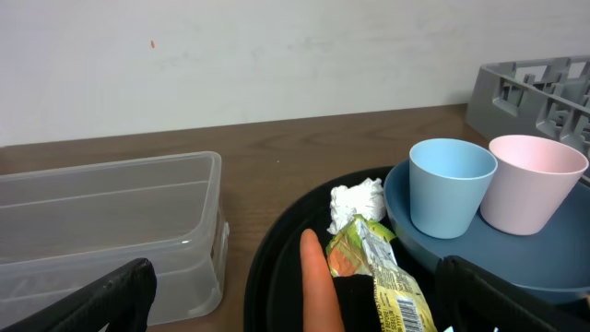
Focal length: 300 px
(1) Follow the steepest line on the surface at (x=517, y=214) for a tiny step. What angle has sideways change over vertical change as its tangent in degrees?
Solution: 8
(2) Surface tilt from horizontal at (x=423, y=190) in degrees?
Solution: 81
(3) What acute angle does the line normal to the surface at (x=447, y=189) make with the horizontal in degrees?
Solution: 8
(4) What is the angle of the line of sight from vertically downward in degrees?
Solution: 58
